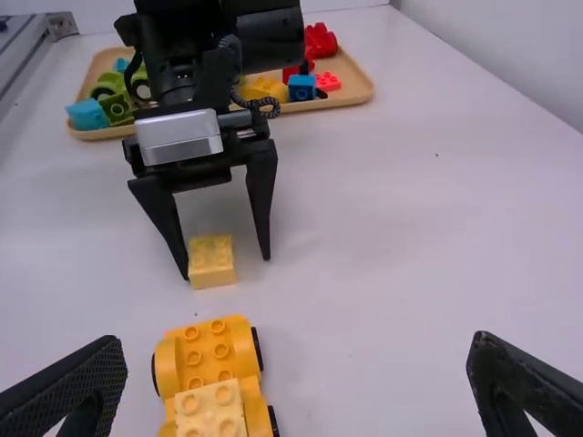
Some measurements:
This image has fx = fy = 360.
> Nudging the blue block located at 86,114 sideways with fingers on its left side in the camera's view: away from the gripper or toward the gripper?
toward the gripper
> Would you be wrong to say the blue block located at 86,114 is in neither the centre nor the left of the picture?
yes
